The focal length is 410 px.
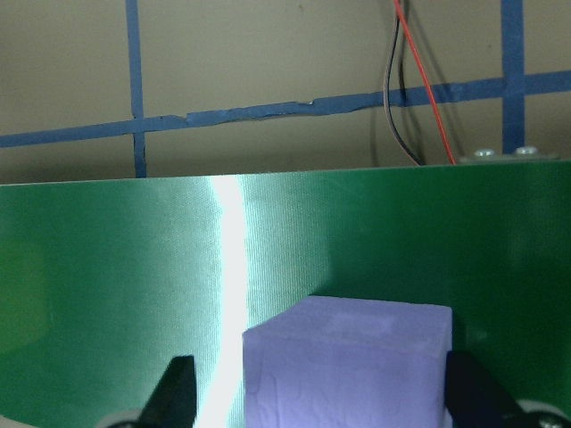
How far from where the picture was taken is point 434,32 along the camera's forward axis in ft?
0.716

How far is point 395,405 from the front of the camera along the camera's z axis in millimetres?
124

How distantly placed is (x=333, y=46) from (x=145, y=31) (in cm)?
13.6

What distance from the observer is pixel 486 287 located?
15.7 centimetres

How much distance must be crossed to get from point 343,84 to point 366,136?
0.110 feet

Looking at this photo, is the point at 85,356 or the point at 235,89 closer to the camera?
the point at 85,356

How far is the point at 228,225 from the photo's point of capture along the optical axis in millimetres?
195

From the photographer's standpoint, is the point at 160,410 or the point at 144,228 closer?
the point at 160,410

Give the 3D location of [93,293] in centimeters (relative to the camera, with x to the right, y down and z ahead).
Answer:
(-10.8, 4.4, 22.7)

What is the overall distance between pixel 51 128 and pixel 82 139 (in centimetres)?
3.4

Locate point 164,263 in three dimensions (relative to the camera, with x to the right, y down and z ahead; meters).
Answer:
(-0.063, 0.025, 0.210)

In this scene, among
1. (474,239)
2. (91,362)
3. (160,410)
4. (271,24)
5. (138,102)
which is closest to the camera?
(160,410)

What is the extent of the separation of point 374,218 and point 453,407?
7.4cm

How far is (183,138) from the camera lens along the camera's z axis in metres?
0.280

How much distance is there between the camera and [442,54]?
0.218m

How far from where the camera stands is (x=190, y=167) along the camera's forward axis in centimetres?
28.0

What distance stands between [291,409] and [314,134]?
0.521ft

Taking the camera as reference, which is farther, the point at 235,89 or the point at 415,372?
the point at 235,89

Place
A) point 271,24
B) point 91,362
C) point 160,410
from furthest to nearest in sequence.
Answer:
1. point 271,24
2. point 91,362
3. point 160,410

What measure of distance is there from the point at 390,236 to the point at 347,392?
0.066m

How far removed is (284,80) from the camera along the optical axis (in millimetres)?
251

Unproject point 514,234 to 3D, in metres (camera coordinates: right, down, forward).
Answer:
(0.083, 0.008, 0.152)

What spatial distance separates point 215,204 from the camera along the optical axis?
19.7cm
